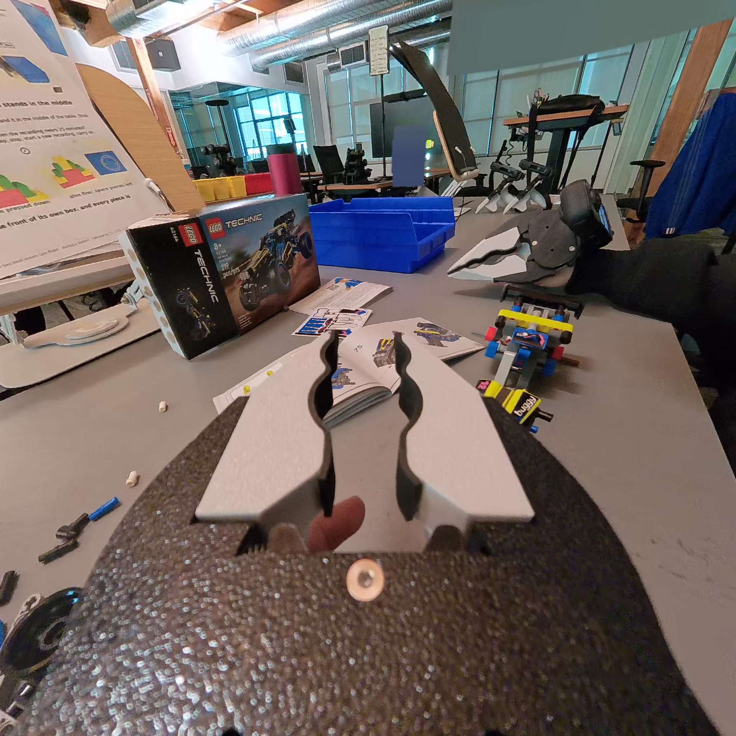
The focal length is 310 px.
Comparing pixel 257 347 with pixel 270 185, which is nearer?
pixel 257 347

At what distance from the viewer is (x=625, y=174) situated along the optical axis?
180.91 inches

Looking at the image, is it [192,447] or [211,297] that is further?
[211,297]

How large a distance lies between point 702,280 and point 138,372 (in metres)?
0.62

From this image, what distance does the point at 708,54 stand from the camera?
7.758ft

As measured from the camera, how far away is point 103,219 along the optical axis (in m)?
0.34

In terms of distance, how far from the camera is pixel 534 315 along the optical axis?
25.4 centimetres

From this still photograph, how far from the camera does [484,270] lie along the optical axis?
420 millimetres

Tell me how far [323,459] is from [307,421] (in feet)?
0.05

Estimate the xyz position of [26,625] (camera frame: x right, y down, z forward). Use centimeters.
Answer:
(-15.1, 11.4, 13.7)

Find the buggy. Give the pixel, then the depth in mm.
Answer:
(525, 338), 236 mm

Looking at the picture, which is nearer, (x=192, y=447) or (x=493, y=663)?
(x=493, y=663)

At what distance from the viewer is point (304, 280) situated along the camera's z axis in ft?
1.61

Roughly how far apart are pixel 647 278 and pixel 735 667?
37.0 centimetres

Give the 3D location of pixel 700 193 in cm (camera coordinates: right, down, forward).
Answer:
(199.8, -105.0, 185.7)

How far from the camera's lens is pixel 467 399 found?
0.309 feet

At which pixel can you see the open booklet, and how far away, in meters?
[366,358], 0.318 meters

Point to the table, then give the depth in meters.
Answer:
(597, 478), 0.196 meters

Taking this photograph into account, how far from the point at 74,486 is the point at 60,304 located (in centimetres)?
248.5

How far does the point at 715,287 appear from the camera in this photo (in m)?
0.33
